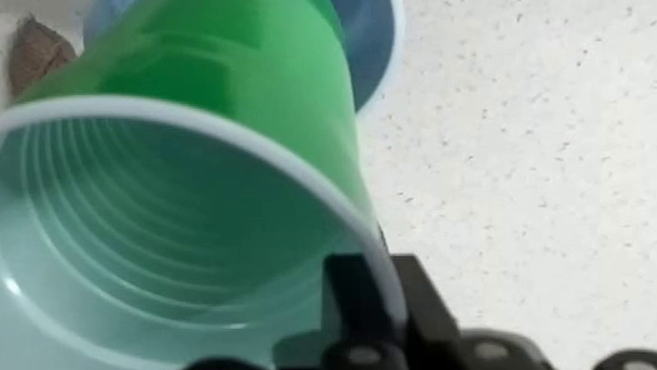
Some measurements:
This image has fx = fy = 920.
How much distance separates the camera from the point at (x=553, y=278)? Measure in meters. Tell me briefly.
The point at (x=553, y=278) has a depth from the camera of 0.515 meters.

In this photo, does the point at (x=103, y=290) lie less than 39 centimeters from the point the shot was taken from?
Yes

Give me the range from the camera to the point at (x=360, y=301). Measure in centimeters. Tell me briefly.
The range from the camera to the point at (x=360, y=301) is 14.9 centimeters.

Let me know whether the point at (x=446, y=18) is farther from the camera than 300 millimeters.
Yes

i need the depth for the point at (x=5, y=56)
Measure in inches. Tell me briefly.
The distance between the lens and the point at (x=5, y=56) is 16.2 inches.

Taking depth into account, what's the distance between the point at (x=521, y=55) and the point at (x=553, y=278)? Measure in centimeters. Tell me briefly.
The 3D distance between the point at (x=521, y=55) and the point at (x=553, y=278) comes to 14.7 centimeters.

